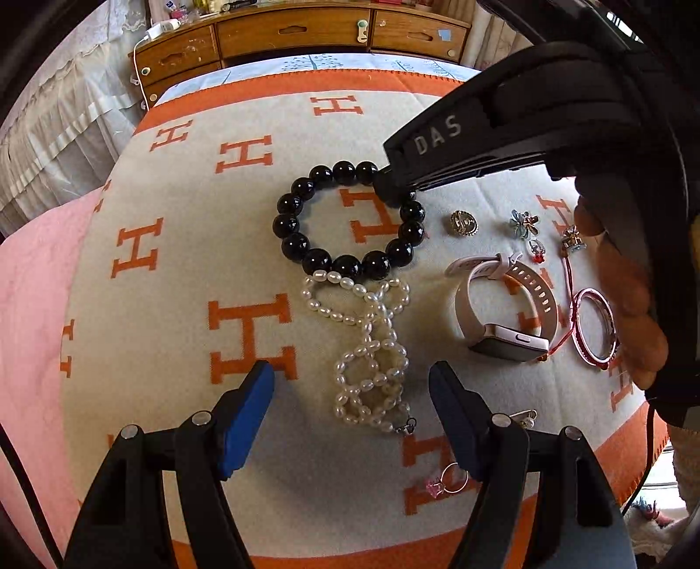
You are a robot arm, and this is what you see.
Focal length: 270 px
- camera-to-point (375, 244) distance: 15 cm.
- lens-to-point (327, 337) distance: 13 cm.
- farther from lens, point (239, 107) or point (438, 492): Point (239, 107).
